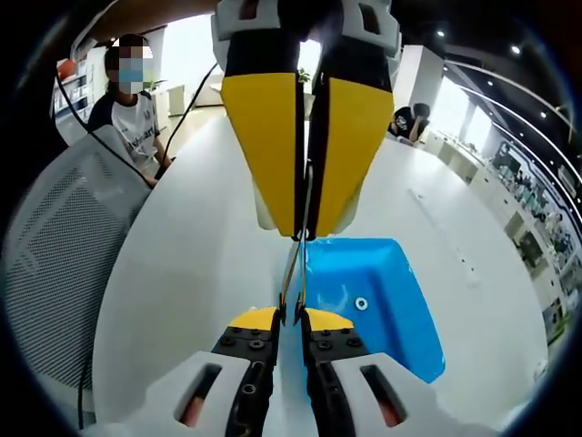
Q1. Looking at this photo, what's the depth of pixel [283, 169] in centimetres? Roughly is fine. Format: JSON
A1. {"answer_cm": 5}

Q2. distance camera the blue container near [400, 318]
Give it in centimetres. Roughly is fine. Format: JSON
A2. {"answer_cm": 17}

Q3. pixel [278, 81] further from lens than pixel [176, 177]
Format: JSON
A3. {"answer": false}

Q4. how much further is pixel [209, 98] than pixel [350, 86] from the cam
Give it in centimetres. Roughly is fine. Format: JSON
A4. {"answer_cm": 334}

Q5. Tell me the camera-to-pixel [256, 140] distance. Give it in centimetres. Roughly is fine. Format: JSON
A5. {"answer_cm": 5}

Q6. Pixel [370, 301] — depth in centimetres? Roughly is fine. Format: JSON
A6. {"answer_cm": 20}

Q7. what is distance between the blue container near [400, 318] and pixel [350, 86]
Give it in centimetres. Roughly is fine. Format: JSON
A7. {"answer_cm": 22}

